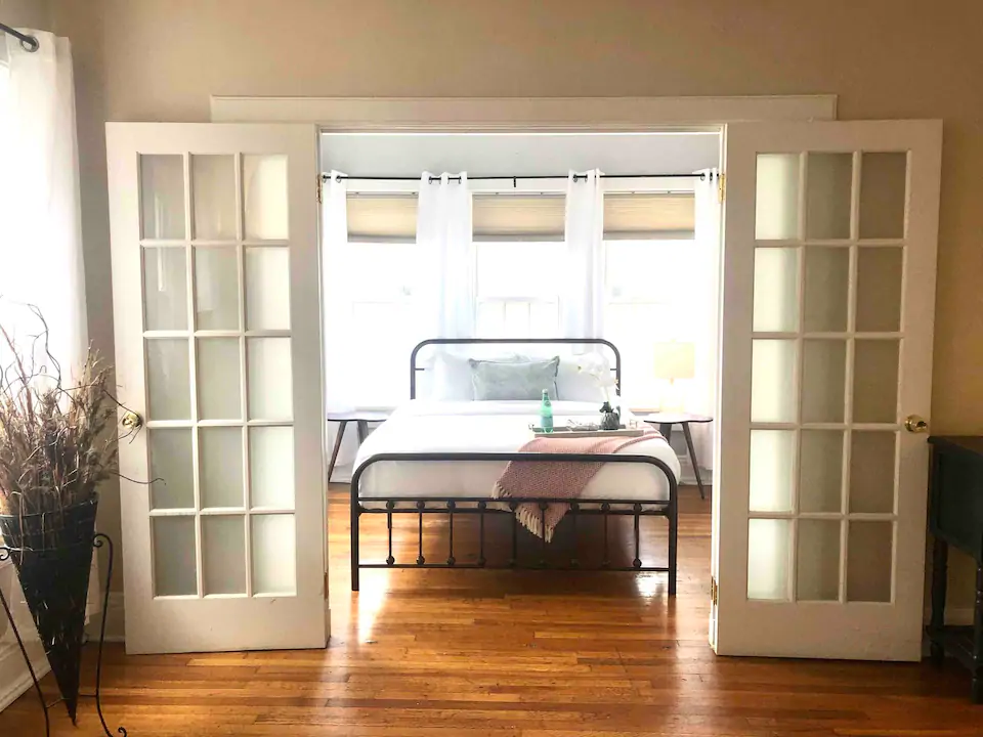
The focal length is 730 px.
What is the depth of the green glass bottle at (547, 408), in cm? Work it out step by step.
Endpoints: (544, 389), (547, 432)
Physical size ~ 24.4 cm
Apparent size = sqrt((547 - 544)**2 + (432 - 389)**2) = 43 px
Distance from the camera = focal length * physical size / apparent size = 730 * 24.4 / 43 = 414.2 cm
